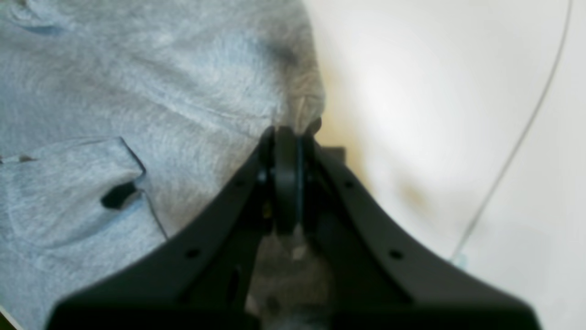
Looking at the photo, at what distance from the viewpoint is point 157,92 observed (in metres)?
0.14

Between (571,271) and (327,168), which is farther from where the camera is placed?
(571,271)

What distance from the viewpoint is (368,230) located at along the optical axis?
6.4 centimetres

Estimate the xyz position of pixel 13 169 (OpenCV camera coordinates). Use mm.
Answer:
(-179, 2, 157)

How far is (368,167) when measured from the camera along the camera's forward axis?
140 mm

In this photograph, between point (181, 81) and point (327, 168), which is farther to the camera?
point (181, 81)

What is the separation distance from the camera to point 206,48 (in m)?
0.14

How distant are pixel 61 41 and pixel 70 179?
0.279ft

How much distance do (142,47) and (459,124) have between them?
17.8 cm

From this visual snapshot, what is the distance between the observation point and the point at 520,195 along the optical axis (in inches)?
5.02

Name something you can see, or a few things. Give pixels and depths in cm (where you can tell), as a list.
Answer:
- thin cable (518, 145)
- shirt (138, 92): 14.5 cm

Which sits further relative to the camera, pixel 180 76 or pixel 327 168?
pixel 180 76

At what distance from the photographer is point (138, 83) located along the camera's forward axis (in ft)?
0.47

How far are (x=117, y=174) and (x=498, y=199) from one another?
213mm

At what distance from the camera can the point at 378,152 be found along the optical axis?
0.450ft

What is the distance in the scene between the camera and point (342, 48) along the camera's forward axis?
0.13 metres

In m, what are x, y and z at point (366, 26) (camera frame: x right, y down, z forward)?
(0.037, -0.070, 0.127)

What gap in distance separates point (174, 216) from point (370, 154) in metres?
0.12
